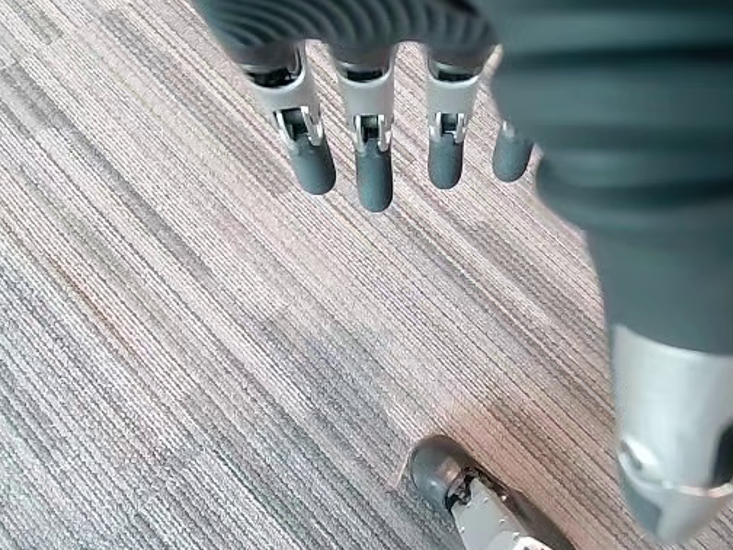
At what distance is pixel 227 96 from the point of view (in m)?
0.53

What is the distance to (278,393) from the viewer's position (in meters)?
0.44

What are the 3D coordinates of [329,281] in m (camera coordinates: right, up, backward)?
(-0.038, -0.006, -0.470)

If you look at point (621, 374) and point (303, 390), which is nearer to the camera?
point (621, 374)

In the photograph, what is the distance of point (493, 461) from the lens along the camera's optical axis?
1.374 feet

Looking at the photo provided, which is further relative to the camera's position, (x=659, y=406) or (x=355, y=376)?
(x=355, y=376)

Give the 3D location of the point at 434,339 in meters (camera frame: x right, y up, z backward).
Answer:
(0.071, -0.067, -0.450)

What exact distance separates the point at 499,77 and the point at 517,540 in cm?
29.5

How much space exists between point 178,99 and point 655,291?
579mm

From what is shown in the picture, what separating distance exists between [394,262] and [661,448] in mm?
412

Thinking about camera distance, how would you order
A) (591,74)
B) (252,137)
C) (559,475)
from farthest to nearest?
(252,137), (559,475), (591,74)

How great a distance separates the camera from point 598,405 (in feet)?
1.41

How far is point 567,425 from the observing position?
16.69 inches

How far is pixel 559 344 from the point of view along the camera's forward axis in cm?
44.6

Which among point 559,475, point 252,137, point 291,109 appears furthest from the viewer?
point 252,137

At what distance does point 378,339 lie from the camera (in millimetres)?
452

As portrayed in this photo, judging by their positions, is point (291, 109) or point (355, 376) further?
point (355, 376)

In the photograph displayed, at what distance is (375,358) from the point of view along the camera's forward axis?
1.467 ft

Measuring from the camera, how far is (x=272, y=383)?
0.44m

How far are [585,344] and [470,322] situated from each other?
124 millimetres

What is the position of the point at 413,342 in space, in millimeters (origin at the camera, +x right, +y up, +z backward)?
(50, -69, -451)

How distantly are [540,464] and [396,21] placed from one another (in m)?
0.44

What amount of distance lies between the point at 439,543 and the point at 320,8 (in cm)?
44.4
